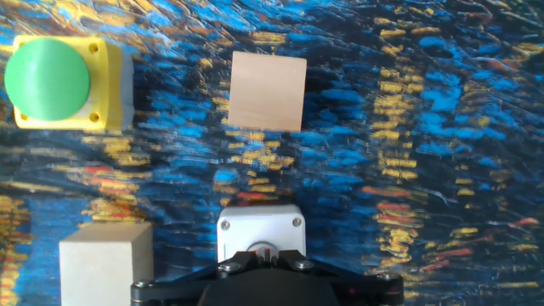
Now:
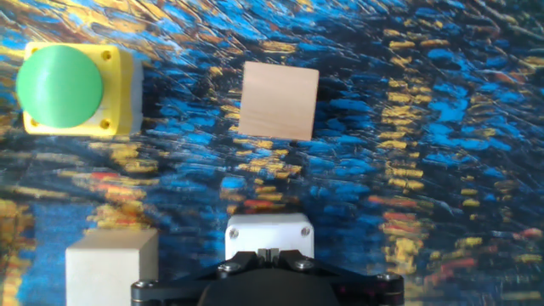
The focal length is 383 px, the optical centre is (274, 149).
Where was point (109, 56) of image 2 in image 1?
[96, 49]
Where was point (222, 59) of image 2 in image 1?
[211, 51]
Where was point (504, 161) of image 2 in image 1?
[499, 150]
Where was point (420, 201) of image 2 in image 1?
[414, 191]
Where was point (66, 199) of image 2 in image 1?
[60, 193]
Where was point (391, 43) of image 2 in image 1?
[382, 32]
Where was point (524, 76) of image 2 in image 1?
[517, 63]
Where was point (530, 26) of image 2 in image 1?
[523, 12]
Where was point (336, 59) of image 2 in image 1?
[326, 49]
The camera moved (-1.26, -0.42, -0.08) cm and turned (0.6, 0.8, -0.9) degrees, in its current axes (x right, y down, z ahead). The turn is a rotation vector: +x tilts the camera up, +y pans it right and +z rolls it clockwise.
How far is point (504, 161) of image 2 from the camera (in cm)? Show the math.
Match in image 1: (499, 150)
Lens distortion: small
Without the rotation = (499, 150) rotated by (-0.6, -0.8, 0.9) degrees = (492, 157)
Shift in x = 492 - 504 = -12 px
Pixels from centre = 492 - 274 = 218 px
Depth = (focal length * move right - pixels from centre * move ahead) / shift = (383 * (-1.26) - 218 * (-0.08)) / (-12) = (-482.58 - (-17.44)) / (-12) = -465.14 / (-12) = 38.8 cm
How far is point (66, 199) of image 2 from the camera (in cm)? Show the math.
Match in image 1: (60, 193)
Lens distortion: small
Without the rotation = (60, 193) rotated by (-0.6, -0.8, 0.9) degrees = (52, 194)
Shift in x = 52 - 66 = -14 px
Pixels from centre = 52 - 274 = -222 px
Depth = (focal length * move right - pixels from centre * move ahead) / shift = (383 * (-1.26) - (-222) * (-0.08)) / (-14) = (-482.58 - 17.76) / (-14) = -500.34 / (-14) = 35.7 cm
